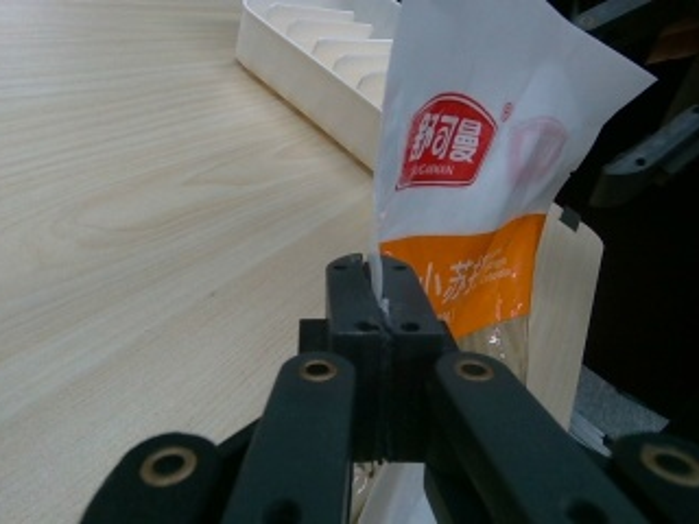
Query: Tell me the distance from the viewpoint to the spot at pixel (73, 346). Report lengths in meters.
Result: Estimated at 0.18 meters.
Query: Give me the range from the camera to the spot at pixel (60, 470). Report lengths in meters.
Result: About 0.15 meters from the camera.
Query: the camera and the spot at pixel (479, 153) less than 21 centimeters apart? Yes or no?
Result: Yes.
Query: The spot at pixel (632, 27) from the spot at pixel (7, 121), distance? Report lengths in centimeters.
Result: Just about 31 centimeters.
